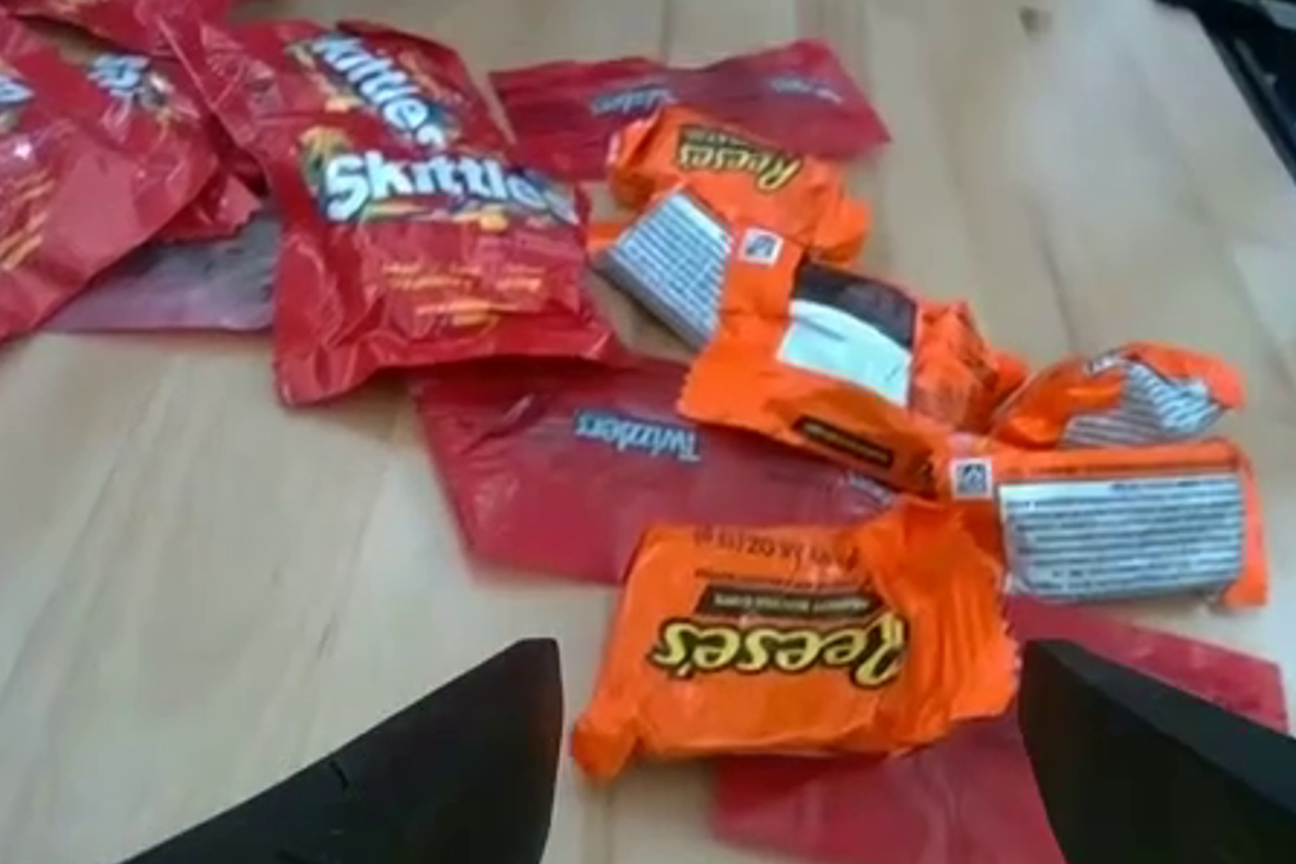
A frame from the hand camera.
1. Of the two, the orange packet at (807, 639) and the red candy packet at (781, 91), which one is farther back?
red candy packet
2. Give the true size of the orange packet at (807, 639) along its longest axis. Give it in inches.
2.5
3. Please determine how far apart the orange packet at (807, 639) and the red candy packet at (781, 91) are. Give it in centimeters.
19.7
